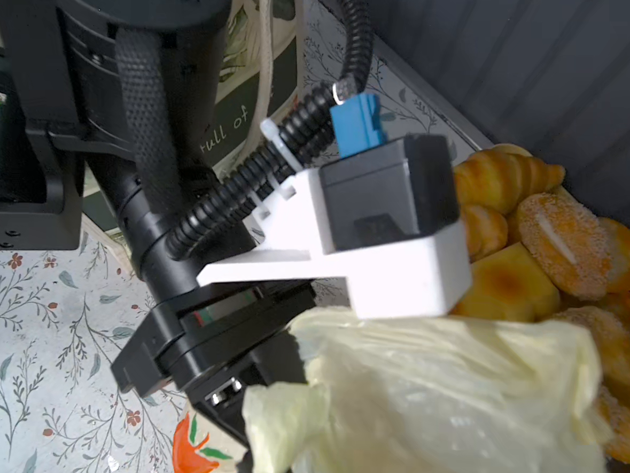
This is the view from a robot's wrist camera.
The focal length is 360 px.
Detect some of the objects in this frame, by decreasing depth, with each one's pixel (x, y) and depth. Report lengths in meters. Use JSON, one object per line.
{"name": "golden brown bread", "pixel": [508, 284], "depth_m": 0.360}
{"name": "golden brown bread", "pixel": [568, 242], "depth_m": 0.342}

